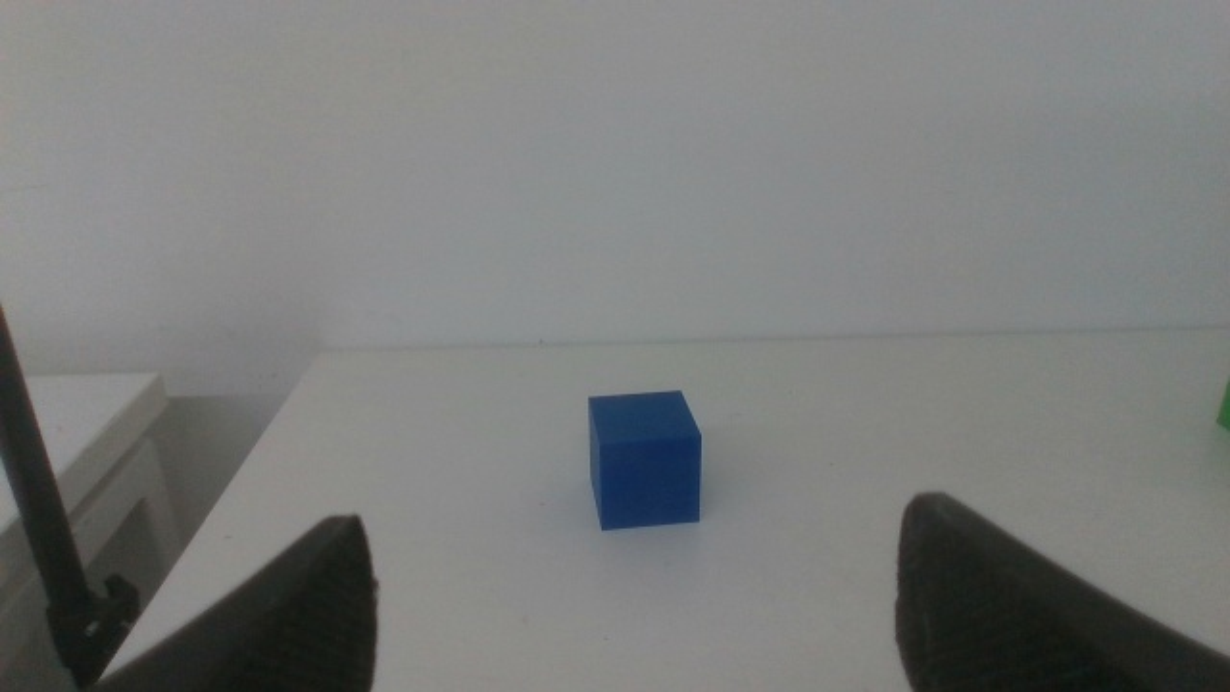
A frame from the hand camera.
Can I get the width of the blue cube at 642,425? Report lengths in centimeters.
5.7 cm.

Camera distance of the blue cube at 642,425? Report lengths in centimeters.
45.0 cm.

